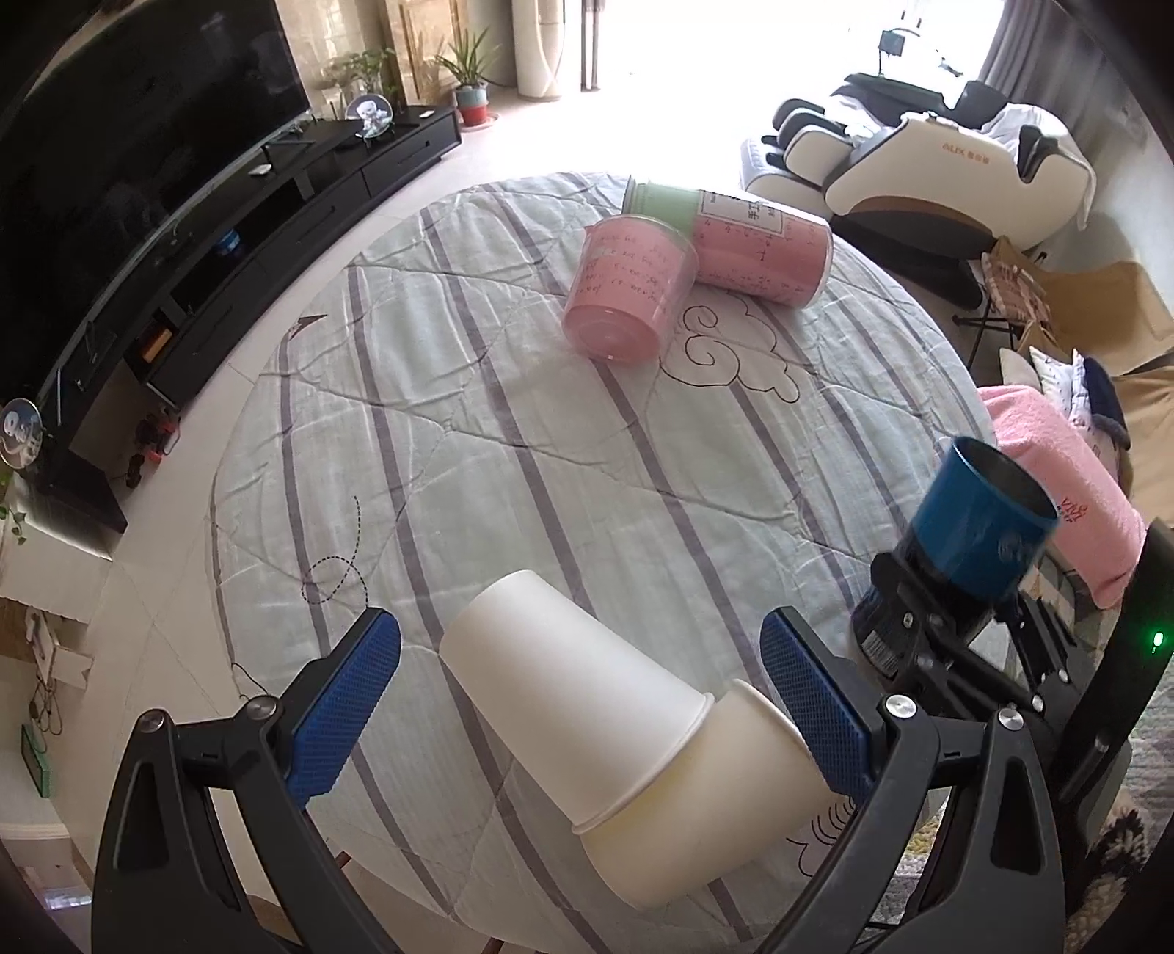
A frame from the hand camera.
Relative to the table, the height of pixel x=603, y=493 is 0.0 cm.
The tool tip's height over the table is 7.2 cm.
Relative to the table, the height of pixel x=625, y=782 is 6.9 cm.
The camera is 20.7 cm above the table.
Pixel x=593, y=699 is 6.1 cm above the table.
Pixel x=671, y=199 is 5.9 cm above the table.
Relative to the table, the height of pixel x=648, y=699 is 6.0 cm.
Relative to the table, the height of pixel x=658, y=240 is 5.4 cm.
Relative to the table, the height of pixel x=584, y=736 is 6.3 cm.
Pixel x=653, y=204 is 5.6 cm above the table.
